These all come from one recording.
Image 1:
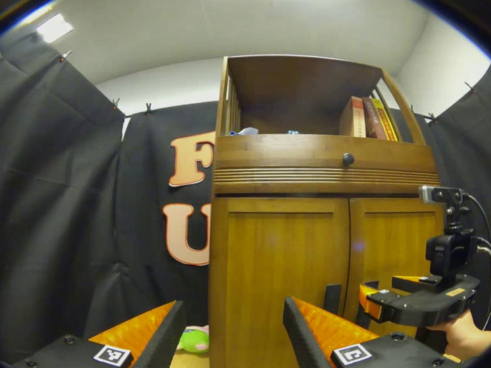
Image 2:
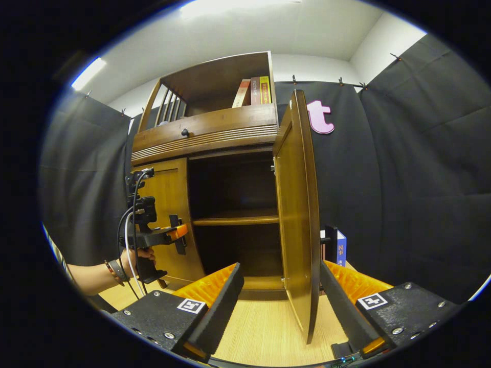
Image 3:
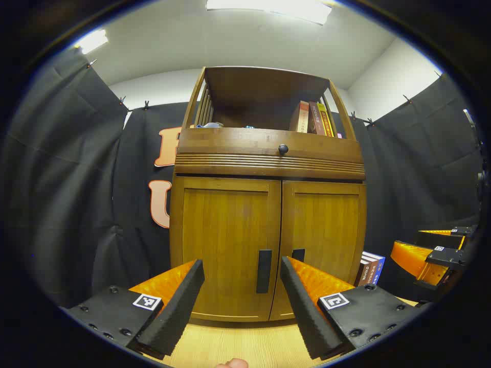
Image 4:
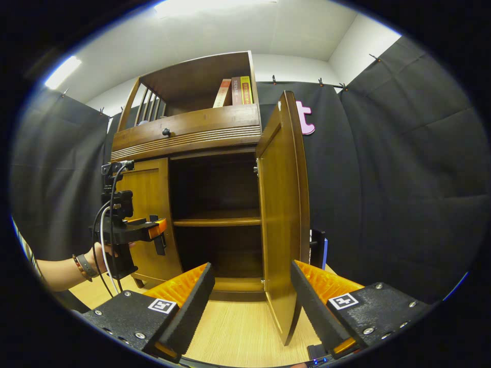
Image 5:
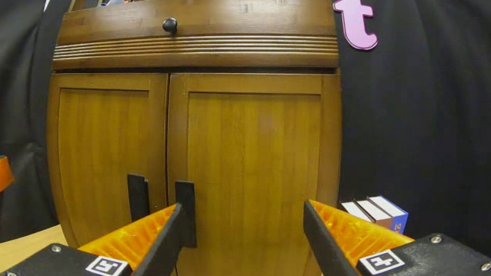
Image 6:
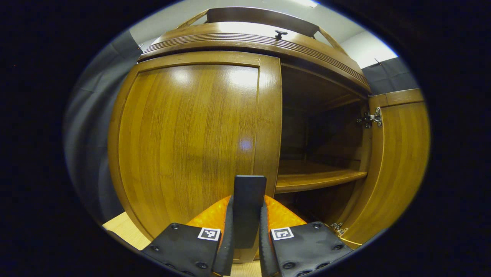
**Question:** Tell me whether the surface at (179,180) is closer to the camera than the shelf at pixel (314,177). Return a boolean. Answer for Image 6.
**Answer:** True

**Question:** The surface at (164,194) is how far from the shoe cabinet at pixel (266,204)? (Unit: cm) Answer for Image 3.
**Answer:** 70.8 centimetres

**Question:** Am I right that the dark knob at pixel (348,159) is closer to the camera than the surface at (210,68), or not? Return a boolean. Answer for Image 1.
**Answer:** True

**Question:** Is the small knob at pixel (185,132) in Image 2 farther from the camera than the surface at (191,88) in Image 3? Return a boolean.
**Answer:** False

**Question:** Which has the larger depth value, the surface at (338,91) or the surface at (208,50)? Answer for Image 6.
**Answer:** The surface at (338,91)

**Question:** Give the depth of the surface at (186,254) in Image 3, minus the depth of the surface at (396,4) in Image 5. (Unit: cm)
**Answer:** -50.4 centimetres

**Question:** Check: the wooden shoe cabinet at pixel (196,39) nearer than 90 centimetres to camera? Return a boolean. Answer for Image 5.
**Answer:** True

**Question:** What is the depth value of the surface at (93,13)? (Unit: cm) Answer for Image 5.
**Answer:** 39.7 centimetres

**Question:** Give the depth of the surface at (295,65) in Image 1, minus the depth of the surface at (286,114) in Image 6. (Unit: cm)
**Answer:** 13.5 centimetres

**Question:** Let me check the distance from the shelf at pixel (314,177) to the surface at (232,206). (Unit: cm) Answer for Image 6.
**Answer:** 16.4 centimetres

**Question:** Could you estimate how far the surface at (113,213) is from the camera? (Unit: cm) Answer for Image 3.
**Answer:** 73.9 centimetres

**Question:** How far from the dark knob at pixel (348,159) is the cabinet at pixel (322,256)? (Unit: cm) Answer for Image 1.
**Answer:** 22.5 centimetres

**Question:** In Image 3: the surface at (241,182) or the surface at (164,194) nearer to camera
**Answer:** The surface at (241,182)

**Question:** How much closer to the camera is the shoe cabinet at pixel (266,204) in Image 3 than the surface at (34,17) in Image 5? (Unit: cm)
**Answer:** 46.7 centimetres

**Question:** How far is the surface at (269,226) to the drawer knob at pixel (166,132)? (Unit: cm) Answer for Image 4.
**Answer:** 44.5 centimetres

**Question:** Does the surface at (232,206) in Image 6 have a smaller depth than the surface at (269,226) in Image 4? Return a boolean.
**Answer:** True

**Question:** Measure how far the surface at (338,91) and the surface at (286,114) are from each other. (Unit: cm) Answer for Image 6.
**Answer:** 29.9 centimetres

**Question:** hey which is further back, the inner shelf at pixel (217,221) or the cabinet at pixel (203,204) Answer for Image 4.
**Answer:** The cabinet

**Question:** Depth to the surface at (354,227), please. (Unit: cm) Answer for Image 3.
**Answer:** 39.6 centimetres

